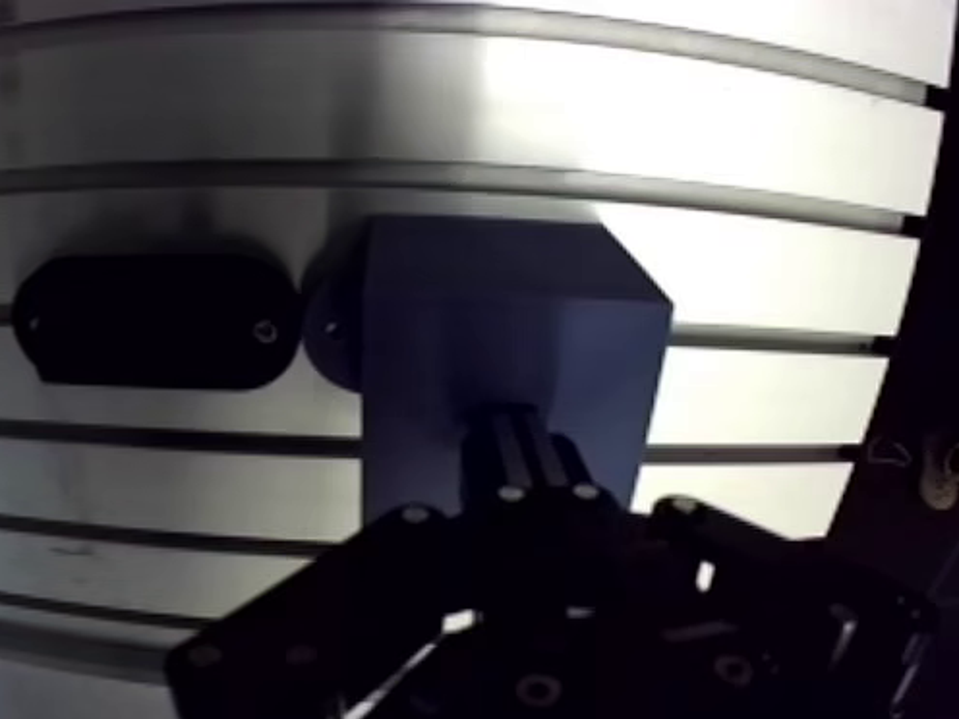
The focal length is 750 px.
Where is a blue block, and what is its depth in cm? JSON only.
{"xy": [515, 308], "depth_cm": 16.9}
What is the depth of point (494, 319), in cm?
17.0
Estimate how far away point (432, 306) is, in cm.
16.8
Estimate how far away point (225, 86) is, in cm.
21.2
